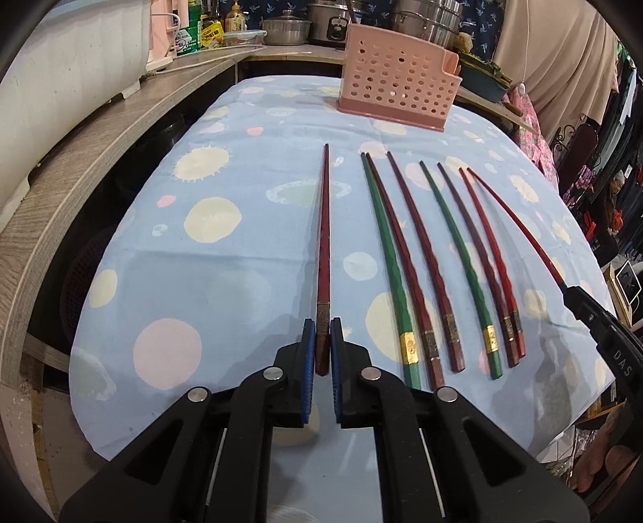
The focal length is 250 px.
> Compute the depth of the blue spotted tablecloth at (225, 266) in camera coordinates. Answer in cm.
Maybe 16.0 cm.
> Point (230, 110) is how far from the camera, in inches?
Close to 12.1 in.
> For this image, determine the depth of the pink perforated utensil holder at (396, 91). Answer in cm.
Roughly 29.1 cm from the viewpoint.
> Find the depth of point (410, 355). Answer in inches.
About 5.3 in.
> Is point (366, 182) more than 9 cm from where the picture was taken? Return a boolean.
true
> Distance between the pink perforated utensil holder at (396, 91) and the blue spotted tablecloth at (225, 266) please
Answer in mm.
~336 mm
